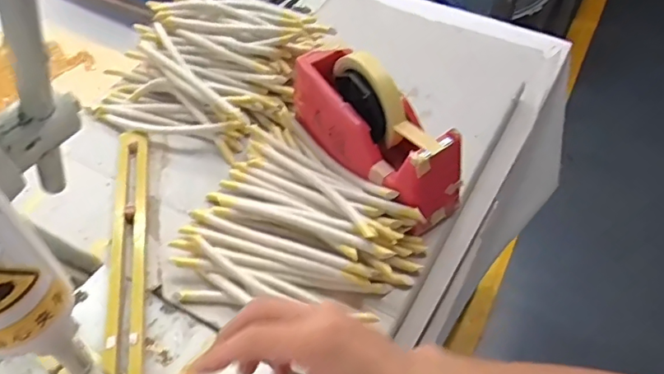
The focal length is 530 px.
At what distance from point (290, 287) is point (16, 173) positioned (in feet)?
0.769

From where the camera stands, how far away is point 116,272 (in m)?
0.492

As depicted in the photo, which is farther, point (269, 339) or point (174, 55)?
point (174, 55)

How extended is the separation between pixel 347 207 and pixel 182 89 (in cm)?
25.5

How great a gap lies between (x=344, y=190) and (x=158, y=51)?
0.934ft

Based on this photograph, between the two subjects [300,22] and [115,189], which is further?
[300,22]

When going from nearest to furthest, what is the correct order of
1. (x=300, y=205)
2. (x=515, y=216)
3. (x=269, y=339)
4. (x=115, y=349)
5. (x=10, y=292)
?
(x=10, y=292) < (x=269, y=339) < (x=115, y=349) < (x=300, y=205) < (x=515, y=216)

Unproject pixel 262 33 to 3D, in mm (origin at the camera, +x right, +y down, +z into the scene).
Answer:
(-80, -176, 616)

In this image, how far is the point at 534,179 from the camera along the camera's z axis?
2.855 ft

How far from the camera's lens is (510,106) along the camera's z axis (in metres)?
0.625

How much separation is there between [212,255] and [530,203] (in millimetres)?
611

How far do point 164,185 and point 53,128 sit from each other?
0.792 ft

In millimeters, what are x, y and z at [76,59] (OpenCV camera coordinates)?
(-370, -185, 790)

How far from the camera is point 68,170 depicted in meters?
0.584

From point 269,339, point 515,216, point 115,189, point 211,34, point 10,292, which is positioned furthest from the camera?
point 515,216

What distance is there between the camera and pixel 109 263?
1.642ft

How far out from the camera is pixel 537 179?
87.1cm

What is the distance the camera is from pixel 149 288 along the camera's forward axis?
485 mm

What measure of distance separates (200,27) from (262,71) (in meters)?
0.105

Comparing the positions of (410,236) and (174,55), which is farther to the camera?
(174,55)

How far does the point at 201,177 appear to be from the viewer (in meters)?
0.571

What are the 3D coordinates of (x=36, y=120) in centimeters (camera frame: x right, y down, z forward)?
(-17.1, -3.8, 31.5)

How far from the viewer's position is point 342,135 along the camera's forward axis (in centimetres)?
52.2
